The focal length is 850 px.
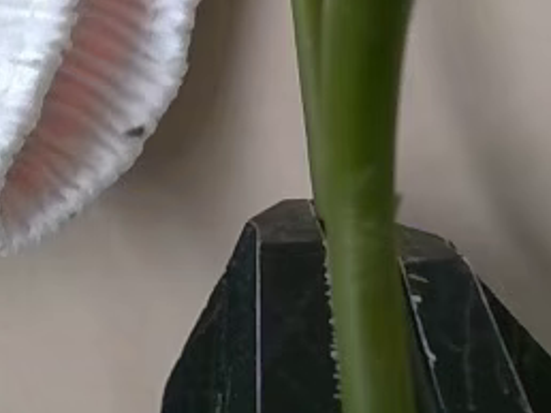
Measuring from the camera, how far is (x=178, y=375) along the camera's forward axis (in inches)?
2.67

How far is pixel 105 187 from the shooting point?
0.420 ft

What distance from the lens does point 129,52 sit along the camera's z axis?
0.118 m

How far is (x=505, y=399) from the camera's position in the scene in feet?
0.211

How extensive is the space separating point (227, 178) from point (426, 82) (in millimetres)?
31

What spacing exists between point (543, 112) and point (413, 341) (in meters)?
0.046

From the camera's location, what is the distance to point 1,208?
0.421 ft

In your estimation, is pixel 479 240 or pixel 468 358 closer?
pixel 468 358

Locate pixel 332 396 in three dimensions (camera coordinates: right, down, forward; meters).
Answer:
(0.004, 0.014, 0.063)

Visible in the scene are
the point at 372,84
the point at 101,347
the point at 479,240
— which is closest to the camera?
the point at 372,84

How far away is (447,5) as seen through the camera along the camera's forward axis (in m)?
0.105

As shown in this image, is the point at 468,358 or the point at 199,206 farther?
the point at 199,206

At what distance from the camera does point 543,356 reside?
6.8cm

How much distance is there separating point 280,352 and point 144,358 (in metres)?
0.076

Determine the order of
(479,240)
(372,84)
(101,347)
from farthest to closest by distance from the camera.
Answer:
(101,347)
(479,240)
(372,84)

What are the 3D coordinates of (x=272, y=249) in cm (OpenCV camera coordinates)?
(0.0, 0.4, 7.5)

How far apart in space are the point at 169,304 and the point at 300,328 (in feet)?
0.218

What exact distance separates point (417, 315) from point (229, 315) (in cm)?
1.5

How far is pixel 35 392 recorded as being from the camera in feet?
0.509

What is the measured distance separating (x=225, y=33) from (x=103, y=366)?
0.062 metres

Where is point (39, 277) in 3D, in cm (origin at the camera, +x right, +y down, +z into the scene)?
(-4.1, 1.2, 14.7)

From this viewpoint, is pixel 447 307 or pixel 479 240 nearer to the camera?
pixel 447 307

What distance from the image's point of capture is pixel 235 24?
0.113 meters
